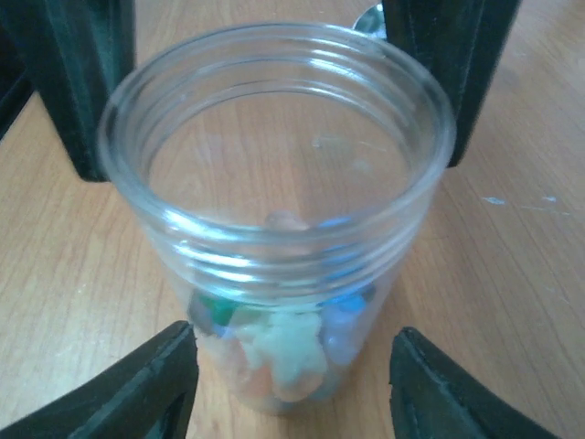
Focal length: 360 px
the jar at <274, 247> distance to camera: 5.2 centimeters
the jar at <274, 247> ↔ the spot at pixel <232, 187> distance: 17.6 centimeters
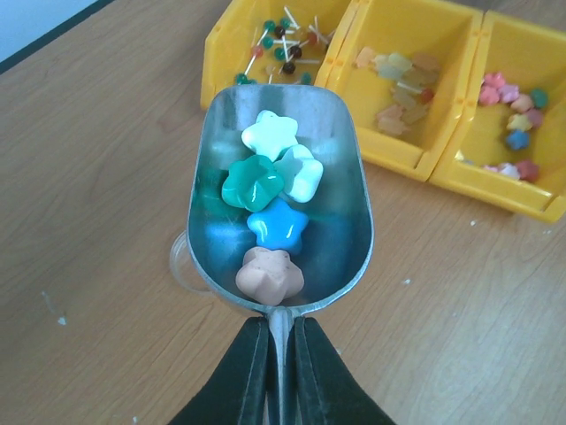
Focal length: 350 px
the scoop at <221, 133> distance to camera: 14.1 centimeters
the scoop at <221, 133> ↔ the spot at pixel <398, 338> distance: 25.1 centimeters
